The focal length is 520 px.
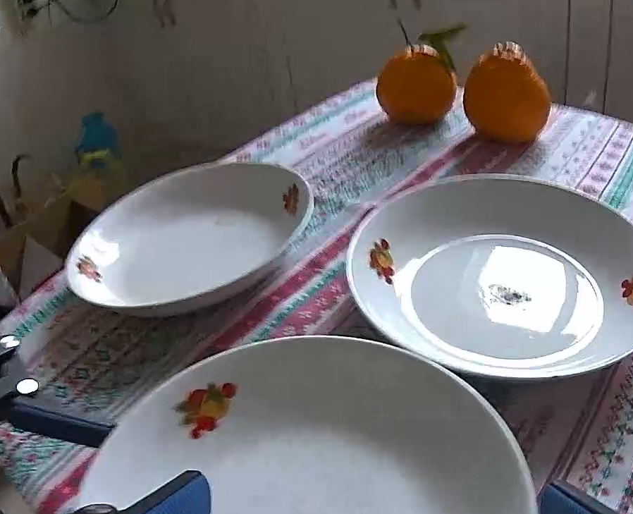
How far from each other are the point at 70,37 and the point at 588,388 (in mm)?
1936

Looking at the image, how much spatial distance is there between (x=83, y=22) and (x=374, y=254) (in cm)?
182.2

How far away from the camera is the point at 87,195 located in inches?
45.77

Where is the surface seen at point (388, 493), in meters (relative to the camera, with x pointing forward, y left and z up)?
(0.199, -0.029, -0.097)

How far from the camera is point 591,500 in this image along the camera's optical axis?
9.7cm

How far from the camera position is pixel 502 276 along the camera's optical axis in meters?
0.305

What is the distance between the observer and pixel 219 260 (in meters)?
0.369

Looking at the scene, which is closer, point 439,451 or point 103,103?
point 439,451

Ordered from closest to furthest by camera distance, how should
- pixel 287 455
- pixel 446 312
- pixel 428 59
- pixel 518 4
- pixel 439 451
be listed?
pixel 439 451, pixel 287 455, pixel 446 312, pixel 428 59, pixel 518 4

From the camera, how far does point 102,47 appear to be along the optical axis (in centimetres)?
173.3

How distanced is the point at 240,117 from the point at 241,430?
4.947 feet

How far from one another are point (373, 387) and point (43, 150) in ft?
5.864

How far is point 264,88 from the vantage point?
150.4 cm

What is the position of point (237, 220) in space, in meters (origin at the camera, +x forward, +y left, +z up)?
(0.408, 0.062, 0.030)

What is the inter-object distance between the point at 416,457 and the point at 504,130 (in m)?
0.339

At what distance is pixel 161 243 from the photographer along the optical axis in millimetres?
398

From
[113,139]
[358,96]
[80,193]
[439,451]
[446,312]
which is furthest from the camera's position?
[113,139]

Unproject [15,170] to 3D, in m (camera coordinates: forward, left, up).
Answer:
(1.549, 1.011, 0.334)

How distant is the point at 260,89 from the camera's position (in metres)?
1.518

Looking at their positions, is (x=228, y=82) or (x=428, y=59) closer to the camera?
(x=428, y=59)

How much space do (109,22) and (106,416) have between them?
1.858 meters

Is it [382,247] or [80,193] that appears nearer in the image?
[382,247]

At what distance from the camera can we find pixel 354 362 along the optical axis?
0.235 meters
